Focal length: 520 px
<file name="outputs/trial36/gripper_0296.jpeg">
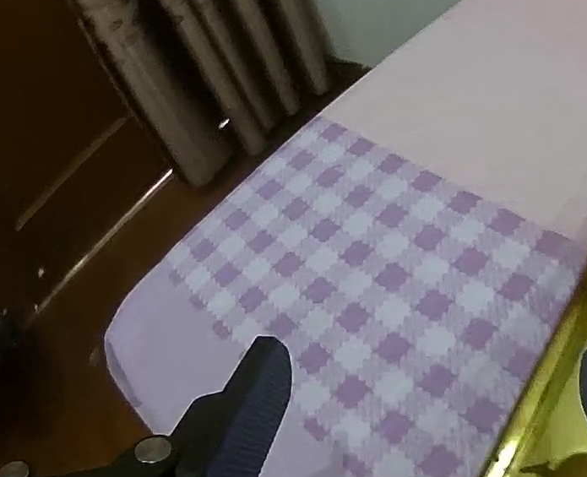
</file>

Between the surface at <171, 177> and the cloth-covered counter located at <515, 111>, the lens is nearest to the cloth-covered counter located at <515, 111>.
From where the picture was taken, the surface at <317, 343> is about 0.240m away.
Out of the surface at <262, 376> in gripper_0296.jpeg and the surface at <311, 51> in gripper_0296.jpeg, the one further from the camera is the surface at <311, 51> in gripper_0296.jpeg.
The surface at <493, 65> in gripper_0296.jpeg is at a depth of 0.300m.
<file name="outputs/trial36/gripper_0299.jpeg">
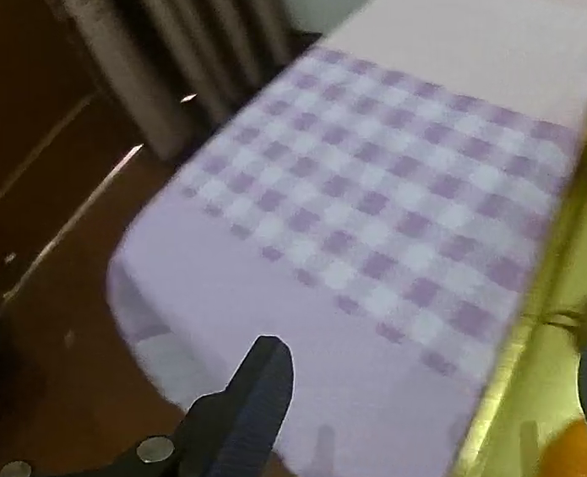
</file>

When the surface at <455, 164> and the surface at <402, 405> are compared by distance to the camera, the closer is the surface at <402, 405>.
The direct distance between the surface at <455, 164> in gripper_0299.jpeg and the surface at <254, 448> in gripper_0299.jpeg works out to 0.197m.
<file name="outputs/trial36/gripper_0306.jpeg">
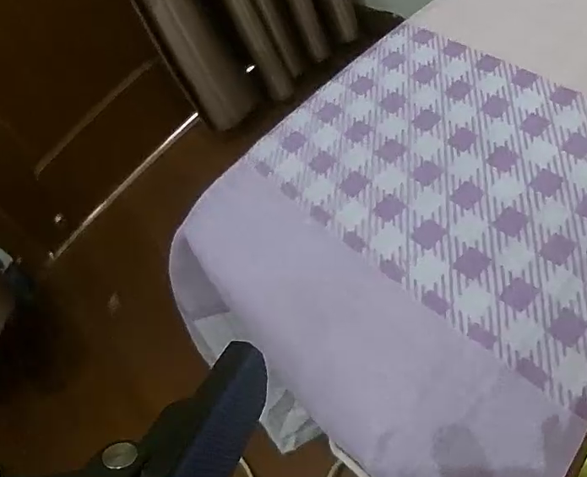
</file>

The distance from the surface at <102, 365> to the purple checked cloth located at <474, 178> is 0.922m.
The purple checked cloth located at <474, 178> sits 0.234m from the camera.
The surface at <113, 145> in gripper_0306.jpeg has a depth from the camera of 1.165m.
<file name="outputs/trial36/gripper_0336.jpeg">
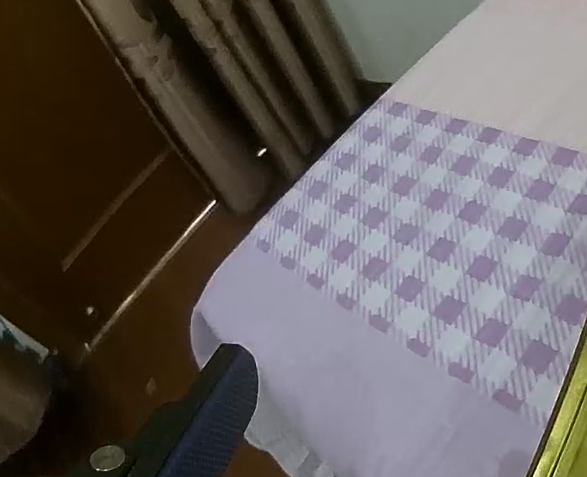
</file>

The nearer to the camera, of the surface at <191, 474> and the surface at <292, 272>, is the surface at <191, 474>.
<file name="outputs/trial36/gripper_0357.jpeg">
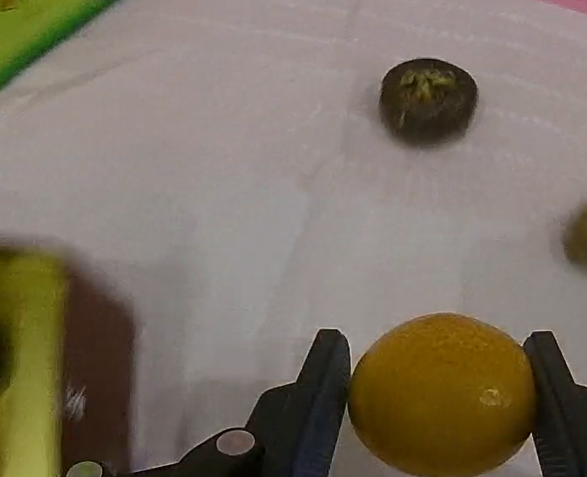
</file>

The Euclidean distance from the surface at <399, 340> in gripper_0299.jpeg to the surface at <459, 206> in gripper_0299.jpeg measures 0.072m.
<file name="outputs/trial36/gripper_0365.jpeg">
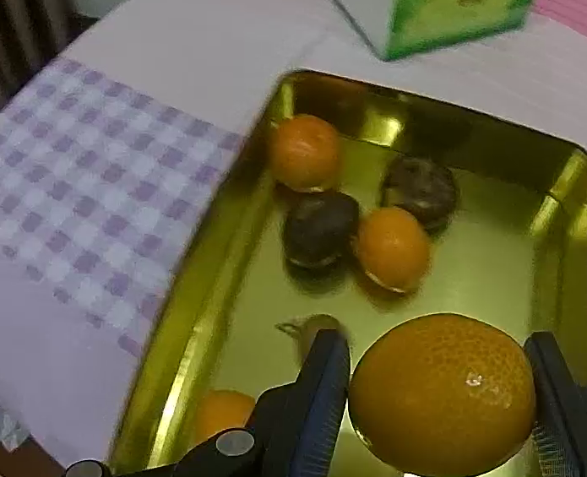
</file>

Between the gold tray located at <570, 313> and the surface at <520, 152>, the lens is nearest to the gold tray located at <570, 313>.
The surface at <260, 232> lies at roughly 0.277m from the camera.
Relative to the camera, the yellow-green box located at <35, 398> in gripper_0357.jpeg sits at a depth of 0.130m.
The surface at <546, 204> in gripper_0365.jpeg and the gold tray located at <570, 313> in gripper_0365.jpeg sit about 0.081m from each other.
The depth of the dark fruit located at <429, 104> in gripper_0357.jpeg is 0.190m.
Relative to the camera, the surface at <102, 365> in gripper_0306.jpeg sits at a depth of 0.972m.
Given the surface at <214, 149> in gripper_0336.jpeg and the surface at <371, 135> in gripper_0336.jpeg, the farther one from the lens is the surface at <214, 149> in gripper_0336.jpeg.
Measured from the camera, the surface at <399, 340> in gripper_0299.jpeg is 0.214m away.
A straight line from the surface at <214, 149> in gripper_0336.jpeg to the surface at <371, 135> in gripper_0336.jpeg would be 0.769m long.
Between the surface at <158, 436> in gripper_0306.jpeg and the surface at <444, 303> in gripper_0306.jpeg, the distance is 0.151m.
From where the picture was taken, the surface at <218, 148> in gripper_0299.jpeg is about 0.323m away.
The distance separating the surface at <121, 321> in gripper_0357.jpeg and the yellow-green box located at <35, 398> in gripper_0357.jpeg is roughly 0.047m.
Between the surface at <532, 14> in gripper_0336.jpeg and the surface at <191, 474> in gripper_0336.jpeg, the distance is 0.392m.
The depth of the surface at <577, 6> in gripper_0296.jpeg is 0.305m.
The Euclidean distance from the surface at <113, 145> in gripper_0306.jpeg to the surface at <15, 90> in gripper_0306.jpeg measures 0.283m.
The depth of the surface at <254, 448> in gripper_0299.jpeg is 0.093m.
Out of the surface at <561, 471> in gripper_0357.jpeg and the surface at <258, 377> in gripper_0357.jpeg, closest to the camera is the surface at <561, 471> in gripper_0357.jpeg.
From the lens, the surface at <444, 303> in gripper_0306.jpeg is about 0.209m away.
